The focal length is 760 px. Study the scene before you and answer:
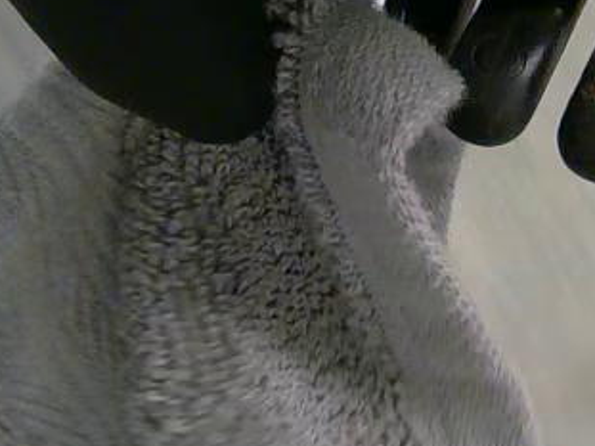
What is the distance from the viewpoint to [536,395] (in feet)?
2.077

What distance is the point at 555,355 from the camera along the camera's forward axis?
25.01 inches

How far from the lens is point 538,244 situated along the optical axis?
26.70 inches

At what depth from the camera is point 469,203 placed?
0.732 m

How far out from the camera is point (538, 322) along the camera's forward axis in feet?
2.143

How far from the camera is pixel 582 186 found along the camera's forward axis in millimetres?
672
